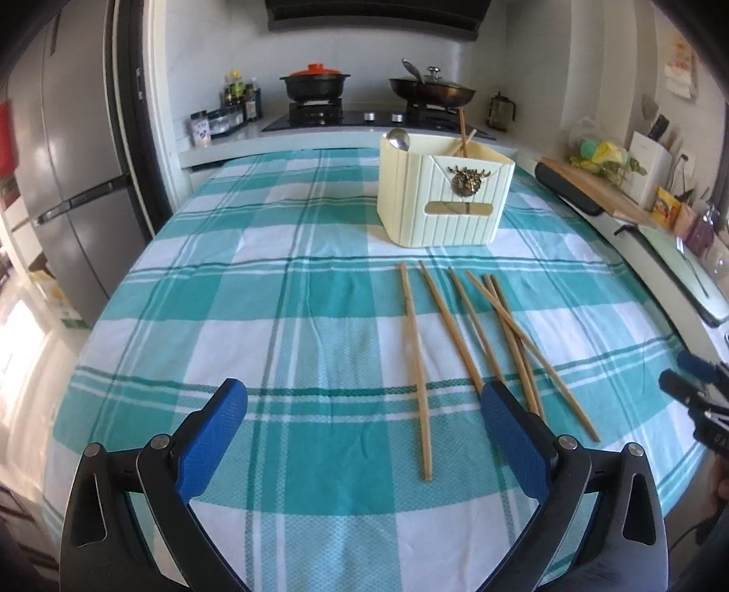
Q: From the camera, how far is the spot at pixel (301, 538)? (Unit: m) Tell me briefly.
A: Estimated at 0.127 meters.
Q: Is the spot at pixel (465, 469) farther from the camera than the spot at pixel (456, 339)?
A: No.
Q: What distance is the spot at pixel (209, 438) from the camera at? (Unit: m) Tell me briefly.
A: Roughly 0.076 meters.
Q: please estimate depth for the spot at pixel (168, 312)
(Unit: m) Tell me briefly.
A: 0.262 meters, roughly.
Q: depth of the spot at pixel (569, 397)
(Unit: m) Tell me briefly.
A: Roughly 0.194 meters from the viewpoint.
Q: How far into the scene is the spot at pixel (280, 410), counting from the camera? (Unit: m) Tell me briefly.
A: It's about 0.196 meters away.
